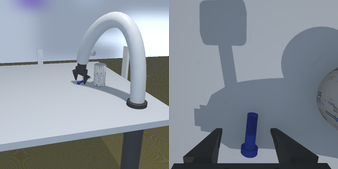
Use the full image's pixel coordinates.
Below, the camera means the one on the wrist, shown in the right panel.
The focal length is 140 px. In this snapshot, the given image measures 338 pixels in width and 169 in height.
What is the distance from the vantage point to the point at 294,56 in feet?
0.501

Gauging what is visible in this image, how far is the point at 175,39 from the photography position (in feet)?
0.546

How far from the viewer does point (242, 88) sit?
0.531ft

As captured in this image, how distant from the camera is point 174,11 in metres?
0.164

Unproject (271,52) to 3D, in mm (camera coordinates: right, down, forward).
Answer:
(19, -34, 155)

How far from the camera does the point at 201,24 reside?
0.161m

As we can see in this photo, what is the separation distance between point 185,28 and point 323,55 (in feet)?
0.513

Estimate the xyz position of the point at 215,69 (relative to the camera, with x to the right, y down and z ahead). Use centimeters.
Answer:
(-4.5, -1.7, 16.4)

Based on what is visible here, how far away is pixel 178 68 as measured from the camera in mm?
169

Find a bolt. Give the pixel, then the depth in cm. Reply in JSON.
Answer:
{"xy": [250, 136], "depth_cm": 15.0}

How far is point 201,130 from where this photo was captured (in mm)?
172

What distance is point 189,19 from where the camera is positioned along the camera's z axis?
0.532 feet

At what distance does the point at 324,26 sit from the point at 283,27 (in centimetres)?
3.8
